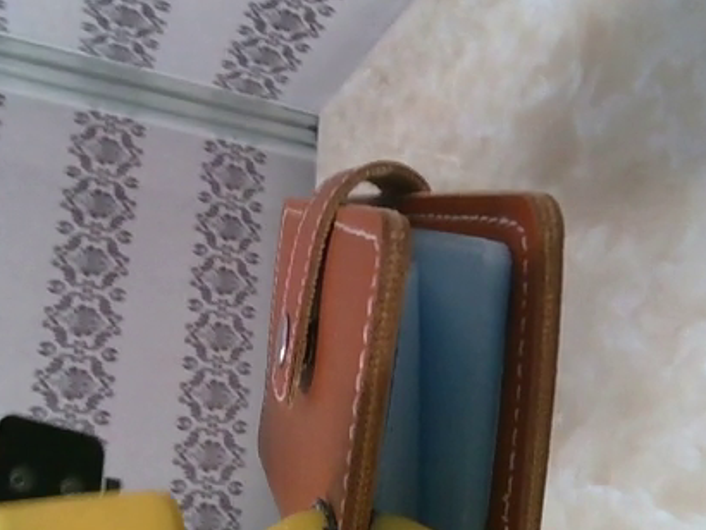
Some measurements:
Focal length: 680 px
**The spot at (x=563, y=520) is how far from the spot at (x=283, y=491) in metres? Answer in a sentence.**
That's roughly 0.230 m.

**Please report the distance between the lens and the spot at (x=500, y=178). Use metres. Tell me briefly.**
Looks like 0.395 m.

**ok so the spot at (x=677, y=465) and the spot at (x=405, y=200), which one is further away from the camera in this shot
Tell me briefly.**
The spot at (x=677, y=465), by depth.

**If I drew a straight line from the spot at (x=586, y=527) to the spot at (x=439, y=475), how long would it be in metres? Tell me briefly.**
0.230 m or so.

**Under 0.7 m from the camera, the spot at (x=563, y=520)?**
yes

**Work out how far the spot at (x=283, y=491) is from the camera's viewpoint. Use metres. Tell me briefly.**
0.115 m or so.

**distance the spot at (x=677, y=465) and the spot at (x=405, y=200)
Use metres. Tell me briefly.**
Roughly 0.200 m.

